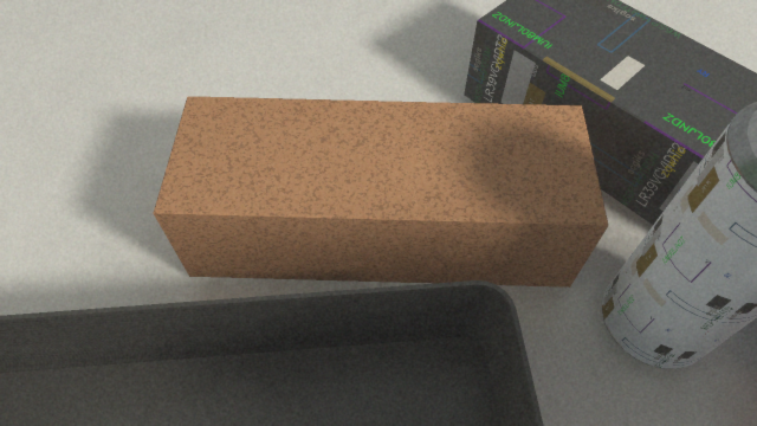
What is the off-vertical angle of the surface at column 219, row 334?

0°.

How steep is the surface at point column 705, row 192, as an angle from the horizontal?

90°.

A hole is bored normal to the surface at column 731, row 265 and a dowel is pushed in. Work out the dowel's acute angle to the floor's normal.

90°.

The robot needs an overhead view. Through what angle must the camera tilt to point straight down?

34°.

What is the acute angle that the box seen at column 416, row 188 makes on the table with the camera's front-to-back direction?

89°.

